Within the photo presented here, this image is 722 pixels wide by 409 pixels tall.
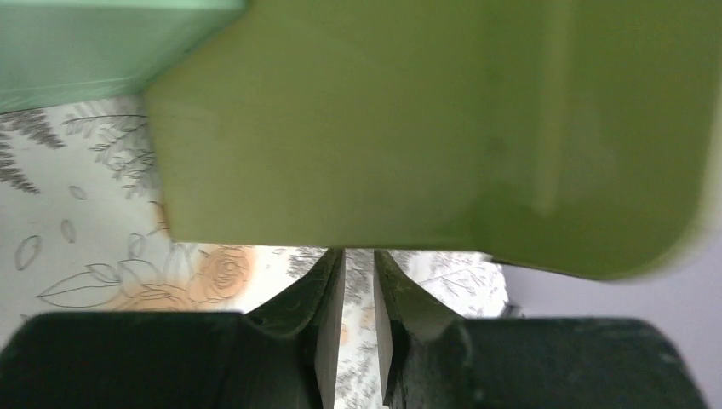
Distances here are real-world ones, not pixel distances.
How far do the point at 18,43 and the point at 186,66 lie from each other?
0.159 feet

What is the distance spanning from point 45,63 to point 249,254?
12.3 centimetres

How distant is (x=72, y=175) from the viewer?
14.1 cm

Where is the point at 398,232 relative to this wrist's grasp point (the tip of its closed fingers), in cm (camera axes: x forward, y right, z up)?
(-6.2, 1.1, 1.3)

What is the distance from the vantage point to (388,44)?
0.248 ft

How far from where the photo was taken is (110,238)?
0.150 meters

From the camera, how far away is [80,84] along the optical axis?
0.393 feet

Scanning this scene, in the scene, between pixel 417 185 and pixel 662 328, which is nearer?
pixel 417 185

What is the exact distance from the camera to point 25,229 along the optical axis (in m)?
0.130

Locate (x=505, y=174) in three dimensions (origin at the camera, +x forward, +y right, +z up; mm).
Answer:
(65, 25, 6)

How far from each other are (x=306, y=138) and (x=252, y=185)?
0.032 meters

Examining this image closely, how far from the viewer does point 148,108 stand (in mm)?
151

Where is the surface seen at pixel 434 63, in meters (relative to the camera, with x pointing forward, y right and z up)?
(0.070, 0.014, 0.028)

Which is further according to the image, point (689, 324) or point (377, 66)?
point (689, 324)

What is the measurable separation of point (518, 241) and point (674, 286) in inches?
18.51

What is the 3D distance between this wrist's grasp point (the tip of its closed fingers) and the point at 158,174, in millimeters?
97

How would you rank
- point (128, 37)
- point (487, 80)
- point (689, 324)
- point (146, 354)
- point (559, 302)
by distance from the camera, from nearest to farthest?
point (146, 354) < point (487, 80) < point (128, 37) < point (689, 324) < point (559, 302)

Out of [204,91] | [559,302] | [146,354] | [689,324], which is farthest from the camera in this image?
[559,302]

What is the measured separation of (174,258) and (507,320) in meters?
0.169

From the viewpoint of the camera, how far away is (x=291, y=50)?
0.093 m

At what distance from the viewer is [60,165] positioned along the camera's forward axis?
13.9cm

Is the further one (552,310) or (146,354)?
(552,310)

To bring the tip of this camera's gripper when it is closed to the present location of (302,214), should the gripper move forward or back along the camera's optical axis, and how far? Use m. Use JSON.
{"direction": "back", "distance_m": 0.041}

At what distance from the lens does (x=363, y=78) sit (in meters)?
0.081

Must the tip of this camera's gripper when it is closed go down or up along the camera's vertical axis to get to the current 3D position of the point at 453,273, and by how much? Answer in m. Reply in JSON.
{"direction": "down", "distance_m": 0.048}

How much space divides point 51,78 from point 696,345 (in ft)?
1.965

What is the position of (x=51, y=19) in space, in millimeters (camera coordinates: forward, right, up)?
(74, -63, 38)
